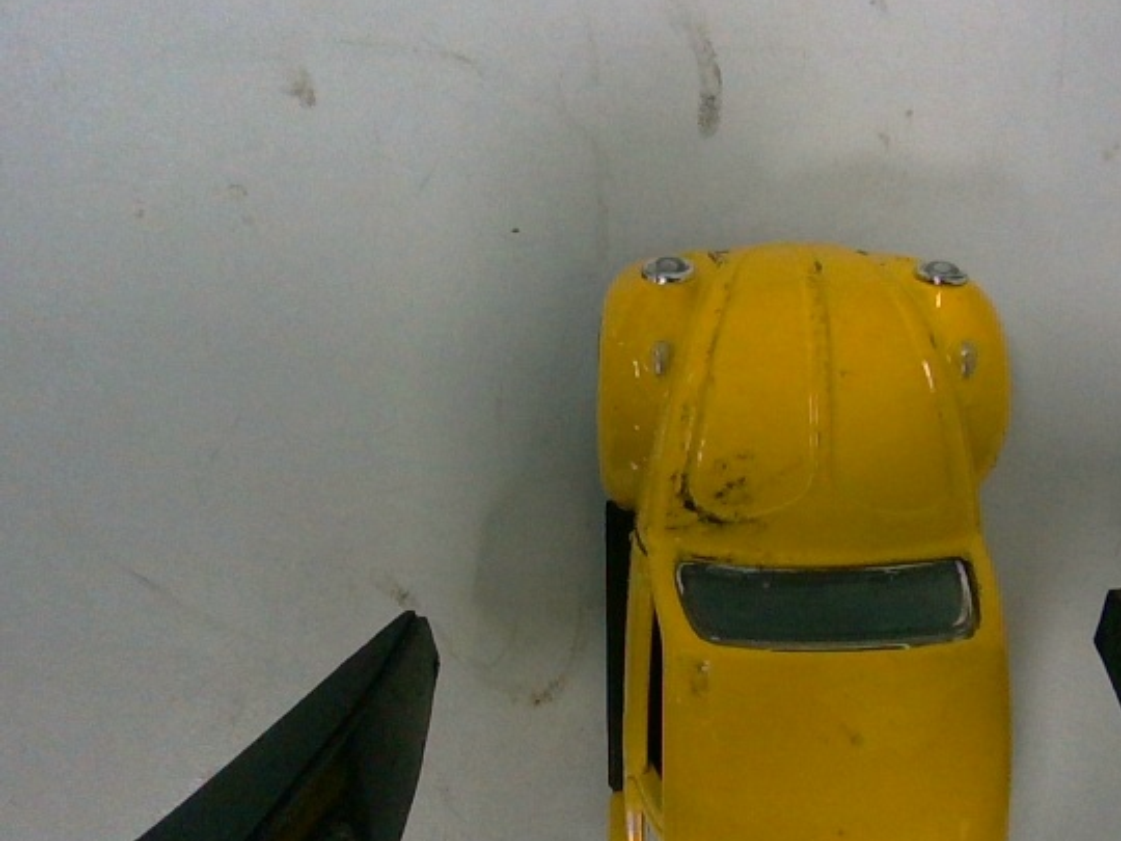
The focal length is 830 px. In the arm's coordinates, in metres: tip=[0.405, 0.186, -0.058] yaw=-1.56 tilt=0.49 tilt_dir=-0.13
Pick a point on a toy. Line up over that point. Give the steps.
Toy: pixel (812, 551)
Going straight down, the gripper lands at: (729, 618)
Gap right in the image ≈ 0.006 m
Gap up in the image ≈ 0.011 m
Image right, in the arm's axes = (cos(yaw), sin(yaw)) = (cos(-1.56), sin(-1.56)) = (0.011, -1.000)
Image up, in the arm's axes = (-sin(yaw), cos(yaw)) = (1.000, 0.011)
Move = gap right × image right + gap up × image up = 0.006 × (0.011, -1.000) + 0.011 × (1.000, 0.011) = (0.011, -0.006) m
Goal = tip + move = (0.405, 0.186) + (0.011, -0.006) = (0.416, 0.180) m
Length of the move = √(0.011² + (-0.006)²) = 0.013 m
Lined up before moving (within 0.02 m)? 0.013 < 0.02, so yes
